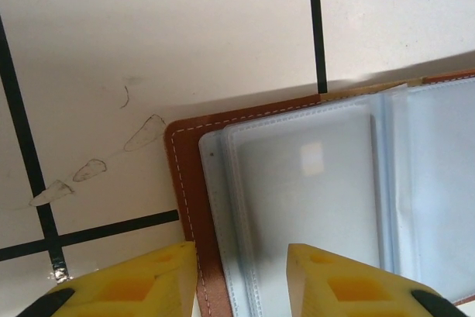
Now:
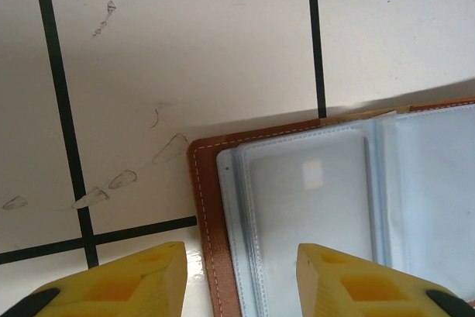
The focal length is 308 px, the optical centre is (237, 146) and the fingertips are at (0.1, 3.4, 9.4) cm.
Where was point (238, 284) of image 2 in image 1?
[229, 285]
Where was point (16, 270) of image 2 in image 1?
out of view
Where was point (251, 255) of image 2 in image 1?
[242, 252]
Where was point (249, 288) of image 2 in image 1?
[241, 289]
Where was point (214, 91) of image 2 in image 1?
[194, 64]
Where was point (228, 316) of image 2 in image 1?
out of view
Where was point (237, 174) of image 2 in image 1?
[223, 160]
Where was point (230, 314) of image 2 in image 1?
[220, 316]
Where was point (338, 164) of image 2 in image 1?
[340, 147]
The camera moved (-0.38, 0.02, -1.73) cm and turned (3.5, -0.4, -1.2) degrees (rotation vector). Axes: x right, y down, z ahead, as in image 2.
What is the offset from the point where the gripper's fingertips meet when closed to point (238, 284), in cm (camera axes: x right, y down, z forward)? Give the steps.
In image 1: (229, 285)
Lens distortion: small
Corrected for the turn = (229, 285) rotated by (-3.5, 0.4, 1.2) degrees = (228, 308)
Shift in y = 308 - 284 = 24 px
Pixels from centre = 308 - 146 = 162 px
Depth = (focal length * move down - pixels from centre * move ahead) / shift = (308 * 0.02 - 162 * (-1.73)) / 24 = (6.16 - (-280.26)) / 24 = 286.42 / 24 = 11.9 cm
Right of the camera = (x - centre x) * depth / focal length = (238 - 237) * 11.9 / 308 = 0.0 cm
Down from the camera = (y - centre y) * depth / focal length = (284 - 146) * 11.9 / 308 = 5.3 cm
Offset = (right, down, depth) - fingertips = (0.0, 5.3, 11.9) - (0.1, 3.4, 9.4) = (-0.1, 1.9, 2.5) cm
Between the fingers? no
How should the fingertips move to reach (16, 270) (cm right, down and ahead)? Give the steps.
In image 1: out of view, so can't triangulate
Estimated depth ≈ 10.7 cm
Right of the camera ≈ -7.8 cm
Down from the camera ≈ 4.4 cm
Offset = (right, down, depth) - fingertips = (-7.8, 4.4, 10.7) - (0.1, 3.4, 9.4) = (-7.9, 1.0, 1.3) cm
Between the fingers? no
